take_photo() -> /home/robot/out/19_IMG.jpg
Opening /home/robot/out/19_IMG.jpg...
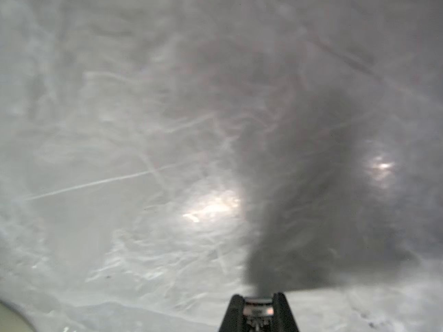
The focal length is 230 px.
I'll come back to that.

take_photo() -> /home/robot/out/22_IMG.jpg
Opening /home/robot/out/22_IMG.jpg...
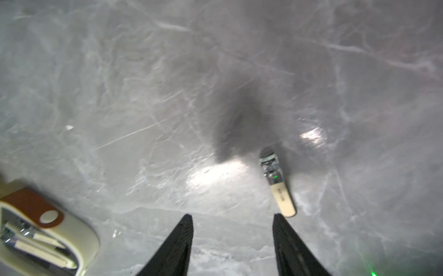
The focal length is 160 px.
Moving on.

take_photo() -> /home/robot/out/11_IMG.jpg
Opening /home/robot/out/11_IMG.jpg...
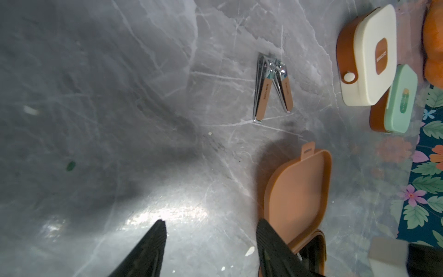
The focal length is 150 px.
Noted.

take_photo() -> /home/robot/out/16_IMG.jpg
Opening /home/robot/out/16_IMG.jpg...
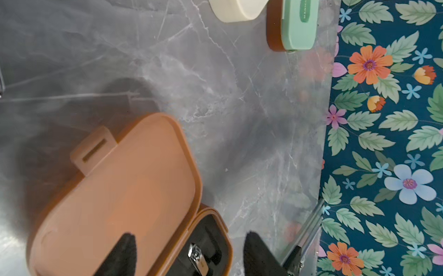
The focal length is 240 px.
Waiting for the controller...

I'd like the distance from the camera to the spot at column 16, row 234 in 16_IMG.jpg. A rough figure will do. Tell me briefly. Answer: 0.11 meters, roughly.
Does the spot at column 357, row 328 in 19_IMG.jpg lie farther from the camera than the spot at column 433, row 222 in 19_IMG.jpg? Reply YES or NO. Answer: YES
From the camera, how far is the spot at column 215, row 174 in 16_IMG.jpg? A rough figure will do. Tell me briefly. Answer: Roughly 0.25 meters from the viewpoint.
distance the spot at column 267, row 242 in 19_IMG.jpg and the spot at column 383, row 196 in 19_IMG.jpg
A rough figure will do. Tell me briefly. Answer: 0.05 meters
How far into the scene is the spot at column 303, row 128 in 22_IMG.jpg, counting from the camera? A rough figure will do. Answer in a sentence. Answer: I'd estimate 0.11 meters.
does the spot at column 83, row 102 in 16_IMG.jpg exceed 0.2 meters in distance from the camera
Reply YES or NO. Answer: NO
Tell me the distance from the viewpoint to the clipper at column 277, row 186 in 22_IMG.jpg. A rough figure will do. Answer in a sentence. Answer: It's roughly 0.12 meters from the lens.
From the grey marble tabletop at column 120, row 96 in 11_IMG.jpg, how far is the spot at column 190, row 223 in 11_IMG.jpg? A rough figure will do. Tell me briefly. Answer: Looks like 0.11 meters.
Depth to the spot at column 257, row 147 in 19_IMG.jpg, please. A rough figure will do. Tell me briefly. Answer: Roughly 0.08 meters.
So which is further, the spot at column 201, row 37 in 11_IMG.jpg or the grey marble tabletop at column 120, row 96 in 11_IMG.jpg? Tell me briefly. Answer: Looks like the spot at column 201, row 37 in 11_IMG.jpg.
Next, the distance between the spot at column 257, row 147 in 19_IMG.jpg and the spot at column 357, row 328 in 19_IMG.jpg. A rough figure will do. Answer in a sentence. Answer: That's roughly 0.09 meters.
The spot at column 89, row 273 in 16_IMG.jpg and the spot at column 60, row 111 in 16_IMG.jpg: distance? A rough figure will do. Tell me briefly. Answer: Looks like 0.09 meters.
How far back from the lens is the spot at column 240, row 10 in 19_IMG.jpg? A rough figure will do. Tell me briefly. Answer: Roughly 0.07 meters.
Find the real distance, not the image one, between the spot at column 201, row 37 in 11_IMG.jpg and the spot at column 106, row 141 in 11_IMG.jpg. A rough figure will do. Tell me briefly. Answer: About 0.10 meters, straight-line.
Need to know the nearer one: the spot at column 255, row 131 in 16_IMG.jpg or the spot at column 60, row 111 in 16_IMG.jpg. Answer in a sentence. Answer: Pretty sure it's the spot at column 60, row 111 in 16_IMG.jpg.
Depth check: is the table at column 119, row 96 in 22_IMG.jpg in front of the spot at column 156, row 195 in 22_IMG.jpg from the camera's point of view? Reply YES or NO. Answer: YES
